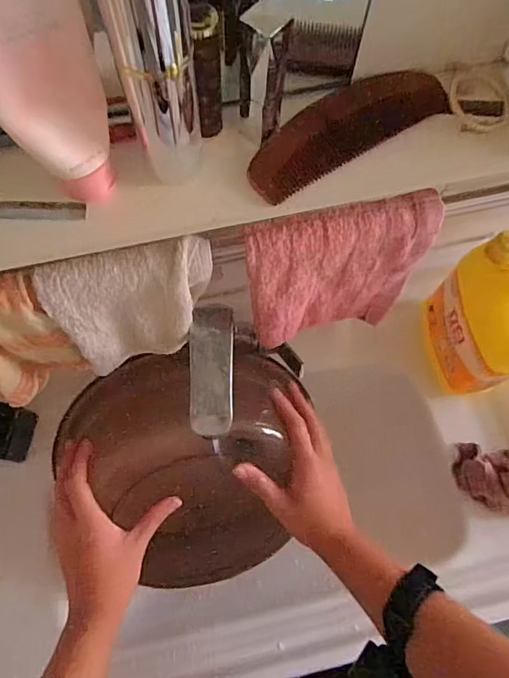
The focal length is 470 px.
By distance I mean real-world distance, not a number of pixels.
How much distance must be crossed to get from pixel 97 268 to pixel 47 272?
0.123 ft

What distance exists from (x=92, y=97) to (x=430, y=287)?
0.564 metres

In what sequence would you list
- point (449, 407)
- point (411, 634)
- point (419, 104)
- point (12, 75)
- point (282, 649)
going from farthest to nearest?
point (449, 407), point (282, 649), point (411, 634), point (419, 104), point (12, 75)

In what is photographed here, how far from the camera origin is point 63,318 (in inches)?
15.08

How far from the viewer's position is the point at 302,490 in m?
0.491

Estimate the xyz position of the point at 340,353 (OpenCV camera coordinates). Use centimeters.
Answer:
(12.4, 2.1, 68.7)

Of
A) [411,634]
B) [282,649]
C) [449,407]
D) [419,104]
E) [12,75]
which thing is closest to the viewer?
[12,75]

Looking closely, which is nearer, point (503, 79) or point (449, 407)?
point (503, 79)

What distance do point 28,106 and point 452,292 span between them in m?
0.491

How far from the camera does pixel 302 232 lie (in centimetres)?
37.9

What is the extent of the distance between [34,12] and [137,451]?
41.0cm

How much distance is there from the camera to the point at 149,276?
1.214 feet

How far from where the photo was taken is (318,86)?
0.324 metres

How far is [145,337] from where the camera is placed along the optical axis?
451 mm

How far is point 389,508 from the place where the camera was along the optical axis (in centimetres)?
74.1

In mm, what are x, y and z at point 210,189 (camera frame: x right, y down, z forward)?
(-29, -100, 313)

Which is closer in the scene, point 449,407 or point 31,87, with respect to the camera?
point 31,87

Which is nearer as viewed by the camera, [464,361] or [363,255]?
[363,255]

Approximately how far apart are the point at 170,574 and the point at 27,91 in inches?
19.87

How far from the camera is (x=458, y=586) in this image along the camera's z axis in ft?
2.093

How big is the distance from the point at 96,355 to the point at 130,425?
11.0cm

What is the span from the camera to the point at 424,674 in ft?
1.268

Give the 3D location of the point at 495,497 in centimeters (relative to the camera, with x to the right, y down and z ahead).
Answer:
(29.4, 19.3, 58.4)
